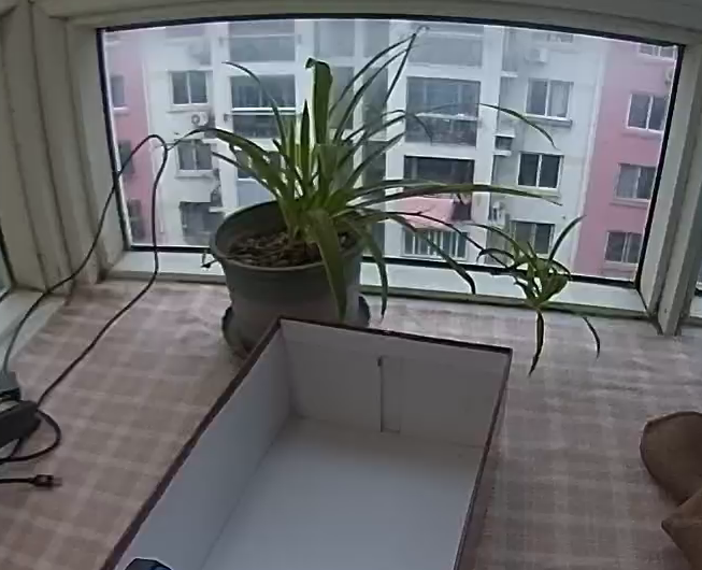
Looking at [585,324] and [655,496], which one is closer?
[655,496]

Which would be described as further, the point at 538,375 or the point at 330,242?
the point at 538,375

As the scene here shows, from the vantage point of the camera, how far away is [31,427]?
559 millimetres

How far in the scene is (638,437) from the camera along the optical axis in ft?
1.74

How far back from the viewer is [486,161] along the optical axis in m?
0.68

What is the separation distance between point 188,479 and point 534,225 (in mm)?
470

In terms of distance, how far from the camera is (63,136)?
2.307 feet

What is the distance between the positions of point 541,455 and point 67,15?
0.66 meters

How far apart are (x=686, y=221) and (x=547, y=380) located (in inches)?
8.68

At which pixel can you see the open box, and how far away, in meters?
(327, 527), 0.458 meters

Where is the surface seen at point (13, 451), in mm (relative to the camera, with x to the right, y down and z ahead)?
(-317, 140, 540)

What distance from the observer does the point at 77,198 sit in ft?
2.43

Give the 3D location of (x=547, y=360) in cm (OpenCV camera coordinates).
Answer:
(19.5, 7.4, 63.4)

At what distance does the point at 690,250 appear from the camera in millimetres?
616

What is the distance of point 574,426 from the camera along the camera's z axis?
54.6cm

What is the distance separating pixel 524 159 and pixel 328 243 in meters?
0.27

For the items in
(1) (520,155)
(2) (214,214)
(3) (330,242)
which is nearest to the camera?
(3) (330,242)

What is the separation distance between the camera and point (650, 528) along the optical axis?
438 millimetres
